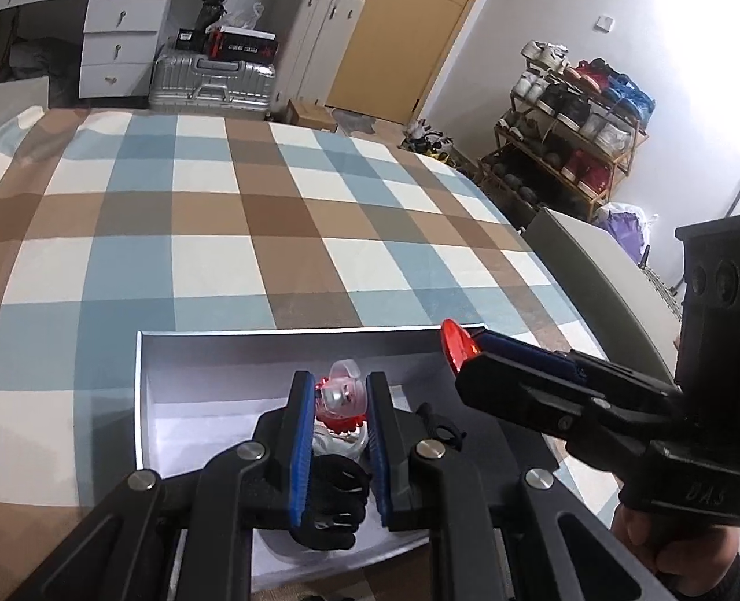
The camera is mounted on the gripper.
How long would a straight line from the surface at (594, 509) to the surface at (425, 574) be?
172 mm
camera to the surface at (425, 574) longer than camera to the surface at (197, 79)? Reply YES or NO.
NO
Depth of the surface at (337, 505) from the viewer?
131 mm
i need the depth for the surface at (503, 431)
182 mm
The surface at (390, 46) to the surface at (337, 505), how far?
2353 mm
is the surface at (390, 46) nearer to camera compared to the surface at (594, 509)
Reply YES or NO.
NO
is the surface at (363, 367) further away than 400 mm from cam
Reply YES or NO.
NO
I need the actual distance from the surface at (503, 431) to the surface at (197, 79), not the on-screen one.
1349 mm
